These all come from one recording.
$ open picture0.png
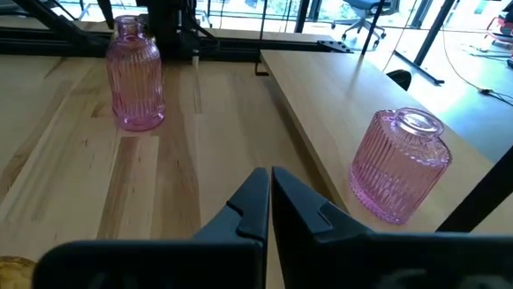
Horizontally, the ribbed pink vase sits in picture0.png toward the left.
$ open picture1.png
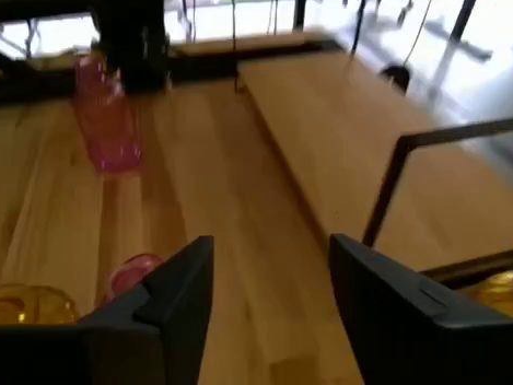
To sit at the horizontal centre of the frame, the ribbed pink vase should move right.
